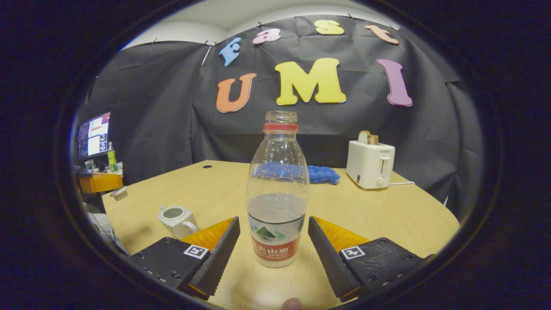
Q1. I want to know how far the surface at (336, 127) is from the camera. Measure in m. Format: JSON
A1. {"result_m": 0.567}

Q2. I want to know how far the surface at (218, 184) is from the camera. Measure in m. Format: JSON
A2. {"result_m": 0.485}

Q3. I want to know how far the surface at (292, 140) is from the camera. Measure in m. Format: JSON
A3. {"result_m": 0.122}

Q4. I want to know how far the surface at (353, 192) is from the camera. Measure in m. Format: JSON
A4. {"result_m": 0.381}

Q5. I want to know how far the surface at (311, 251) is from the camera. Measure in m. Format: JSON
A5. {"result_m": 0.172}

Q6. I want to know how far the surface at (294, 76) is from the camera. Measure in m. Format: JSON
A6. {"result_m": 0.609}

